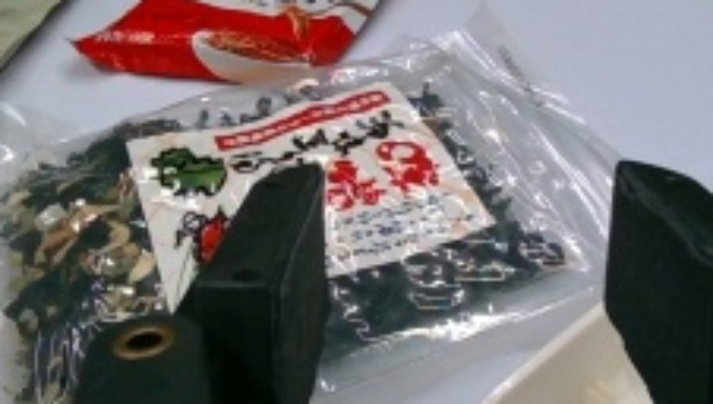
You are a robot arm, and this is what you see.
Camera-to-point at (414, 342) range?
23.0 cm.
Is it the point at (42, 86) or the point at (430, 235) that's closer to the camera?
The point at (430, 235).
Please compute the straight-line distance between the point at (459, 156) and the point at (153, 7).
21.2 cm.
Tell me how far into the scene the point at (459, 156) sits, measured from the camera.
28.3 cm.
